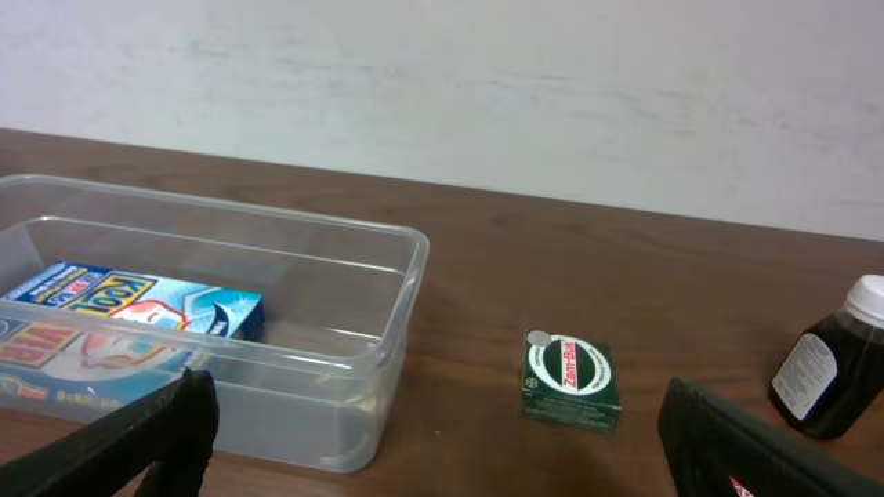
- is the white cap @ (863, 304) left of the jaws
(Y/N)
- N
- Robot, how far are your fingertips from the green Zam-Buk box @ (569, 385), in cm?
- 22.1 cm
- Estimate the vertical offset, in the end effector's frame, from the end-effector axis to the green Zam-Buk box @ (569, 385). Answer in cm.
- down: 13.2 cm
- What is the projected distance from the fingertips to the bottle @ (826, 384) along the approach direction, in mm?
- 151 mm
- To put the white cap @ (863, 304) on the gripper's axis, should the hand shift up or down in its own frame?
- down
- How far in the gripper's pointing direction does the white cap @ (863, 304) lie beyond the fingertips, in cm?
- 15.8 cm
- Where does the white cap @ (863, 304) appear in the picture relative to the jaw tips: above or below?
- above
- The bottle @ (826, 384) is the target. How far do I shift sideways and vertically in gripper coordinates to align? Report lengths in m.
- right: 0.247 m, then down: 0.127 m
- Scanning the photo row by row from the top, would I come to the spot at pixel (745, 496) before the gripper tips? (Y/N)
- N
